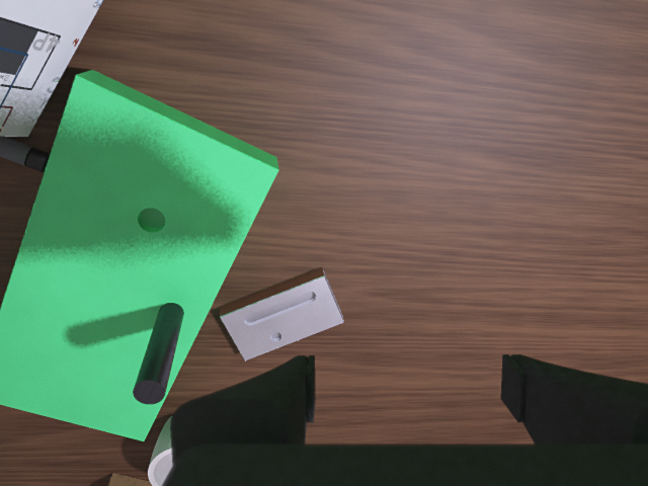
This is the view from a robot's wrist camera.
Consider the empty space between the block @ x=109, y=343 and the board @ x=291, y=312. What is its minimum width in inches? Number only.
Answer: 0.4
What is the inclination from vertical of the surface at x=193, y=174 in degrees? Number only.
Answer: 90
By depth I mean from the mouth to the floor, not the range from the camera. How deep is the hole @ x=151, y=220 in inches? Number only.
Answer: 0.3
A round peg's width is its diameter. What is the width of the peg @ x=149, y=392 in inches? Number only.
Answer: 0.6
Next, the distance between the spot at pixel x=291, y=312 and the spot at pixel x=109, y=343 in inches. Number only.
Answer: 4.5
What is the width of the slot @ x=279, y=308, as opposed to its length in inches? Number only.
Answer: 0.3
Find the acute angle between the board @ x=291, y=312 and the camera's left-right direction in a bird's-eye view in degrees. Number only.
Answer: 20
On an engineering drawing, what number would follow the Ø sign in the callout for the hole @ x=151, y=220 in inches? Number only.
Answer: 0.6
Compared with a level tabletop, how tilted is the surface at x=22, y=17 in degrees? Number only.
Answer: 69
